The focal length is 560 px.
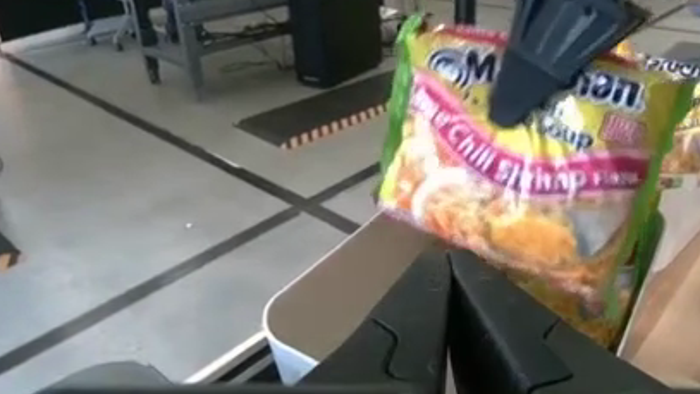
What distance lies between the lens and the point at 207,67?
3953 mm

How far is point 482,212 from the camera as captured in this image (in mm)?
260

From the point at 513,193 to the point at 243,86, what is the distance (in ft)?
11.311

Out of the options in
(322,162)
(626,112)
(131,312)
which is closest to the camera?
(626,112)

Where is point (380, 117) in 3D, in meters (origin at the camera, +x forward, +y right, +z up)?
(2.989, 0.172, 0.427)

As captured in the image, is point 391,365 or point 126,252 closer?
point 391,365

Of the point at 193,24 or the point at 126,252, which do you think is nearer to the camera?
the point at 126,252

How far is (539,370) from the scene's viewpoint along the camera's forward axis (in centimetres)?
6.1

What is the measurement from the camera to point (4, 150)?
2940 millimetres

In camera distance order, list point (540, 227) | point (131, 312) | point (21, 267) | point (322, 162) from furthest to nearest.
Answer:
point (322, 162) → point (21, 267) → point (131, 312) → point (540, 227)

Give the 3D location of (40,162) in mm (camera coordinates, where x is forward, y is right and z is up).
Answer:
(2757, -1455, 165)

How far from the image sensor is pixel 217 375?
12.17 inches

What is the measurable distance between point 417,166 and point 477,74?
0.055 meters

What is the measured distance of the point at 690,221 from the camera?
374 mm

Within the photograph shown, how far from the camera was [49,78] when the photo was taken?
400.9 centimetres

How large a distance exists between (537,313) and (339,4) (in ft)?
11.233

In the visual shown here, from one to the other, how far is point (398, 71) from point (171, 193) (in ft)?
7.386

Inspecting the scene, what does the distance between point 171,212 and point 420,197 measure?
6.888 ft

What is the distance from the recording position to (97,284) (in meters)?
1.879

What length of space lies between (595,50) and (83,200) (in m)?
2.483

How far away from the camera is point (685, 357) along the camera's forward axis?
1.002ft

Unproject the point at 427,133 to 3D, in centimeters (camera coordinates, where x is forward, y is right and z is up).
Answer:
(27.0, 3.8, 3.1)

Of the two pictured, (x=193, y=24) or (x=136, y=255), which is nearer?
(x=136, y=255)
